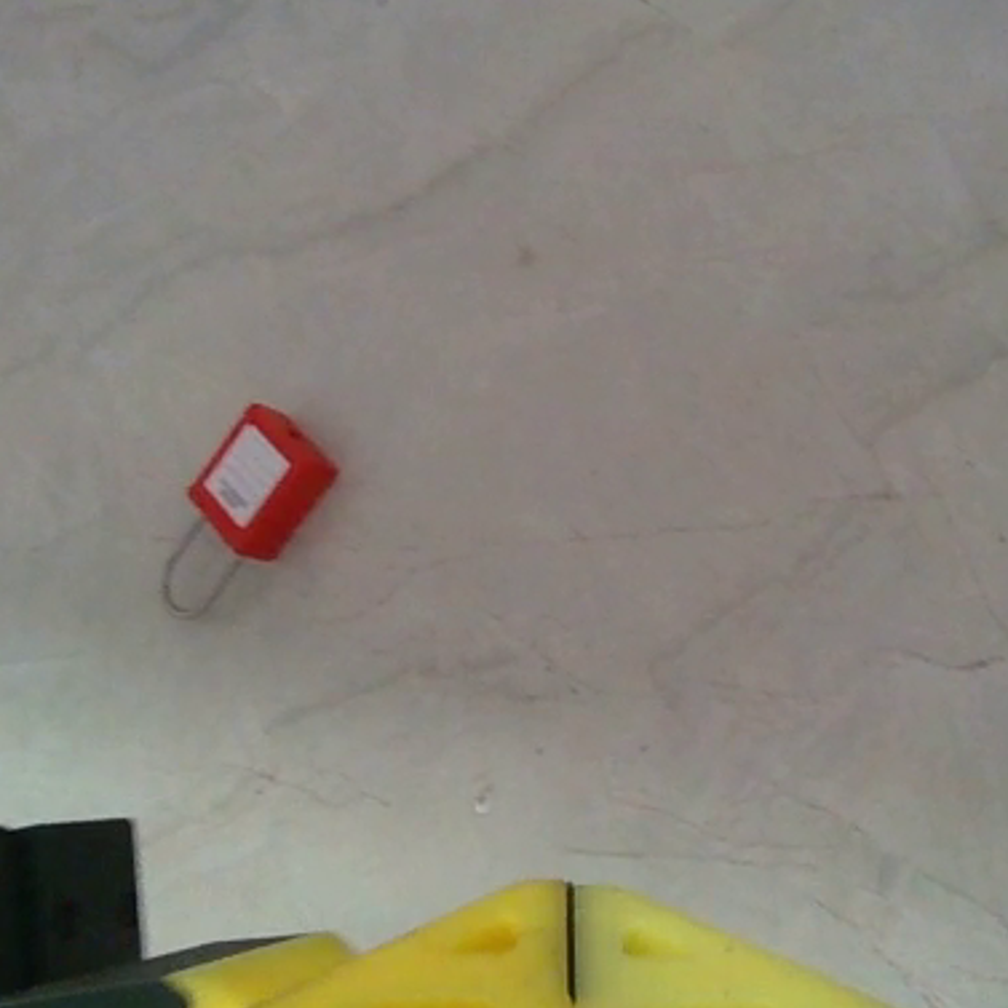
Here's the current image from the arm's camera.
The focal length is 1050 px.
**Pushing the red padlock from its left side in the image, would it travel toward the edge or the middle of the photo?**
the middle

**Poking the red padlock so it moves away from the image's vertical centre line: right or left side?**
right

